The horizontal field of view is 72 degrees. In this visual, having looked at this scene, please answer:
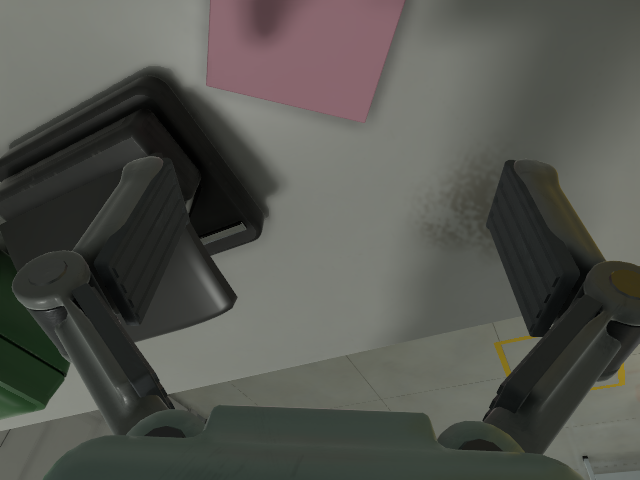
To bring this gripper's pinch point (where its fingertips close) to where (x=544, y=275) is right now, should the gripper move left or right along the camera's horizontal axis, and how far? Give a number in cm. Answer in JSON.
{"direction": "right", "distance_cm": 4.7}

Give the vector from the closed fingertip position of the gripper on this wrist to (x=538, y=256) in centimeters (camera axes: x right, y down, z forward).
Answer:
(4.7, 1.9, -3.3)

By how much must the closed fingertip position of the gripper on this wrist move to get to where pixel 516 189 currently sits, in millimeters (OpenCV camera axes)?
(48, 2, -19)

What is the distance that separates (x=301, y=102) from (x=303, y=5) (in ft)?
0.136

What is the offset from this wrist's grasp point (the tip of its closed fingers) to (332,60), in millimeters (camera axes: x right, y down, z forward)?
(1, -62, 54)

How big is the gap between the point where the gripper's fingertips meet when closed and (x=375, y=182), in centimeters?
11.4

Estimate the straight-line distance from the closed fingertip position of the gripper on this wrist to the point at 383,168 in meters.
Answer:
0.110

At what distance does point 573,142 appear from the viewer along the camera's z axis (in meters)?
0.222

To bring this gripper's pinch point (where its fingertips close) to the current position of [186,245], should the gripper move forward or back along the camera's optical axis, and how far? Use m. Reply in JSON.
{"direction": "forward", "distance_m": 0.063}

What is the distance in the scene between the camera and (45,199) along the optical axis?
0.708 ft

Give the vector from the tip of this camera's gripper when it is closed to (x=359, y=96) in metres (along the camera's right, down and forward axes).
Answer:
(0.013, -0.050, 0.065)

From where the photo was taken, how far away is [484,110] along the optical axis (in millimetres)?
212

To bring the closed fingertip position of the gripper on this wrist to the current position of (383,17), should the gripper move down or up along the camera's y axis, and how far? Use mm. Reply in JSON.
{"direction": "up", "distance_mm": 75}

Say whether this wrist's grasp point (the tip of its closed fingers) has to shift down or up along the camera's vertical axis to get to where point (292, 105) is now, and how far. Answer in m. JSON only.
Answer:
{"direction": "up", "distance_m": 0.048}

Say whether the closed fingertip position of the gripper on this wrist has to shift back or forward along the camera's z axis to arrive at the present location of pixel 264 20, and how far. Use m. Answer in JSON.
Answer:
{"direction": "forward", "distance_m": 0.044}

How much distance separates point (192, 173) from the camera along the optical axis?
216 millimetres

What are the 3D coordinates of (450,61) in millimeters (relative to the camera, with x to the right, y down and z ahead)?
(59, -81, 197)

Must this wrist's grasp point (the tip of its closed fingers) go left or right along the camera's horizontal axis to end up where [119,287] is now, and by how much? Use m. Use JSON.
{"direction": "left", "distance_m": 0.052}

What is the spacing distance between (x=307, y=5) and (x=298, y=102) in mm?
42

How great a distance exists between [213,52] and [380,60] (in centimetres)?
7.3
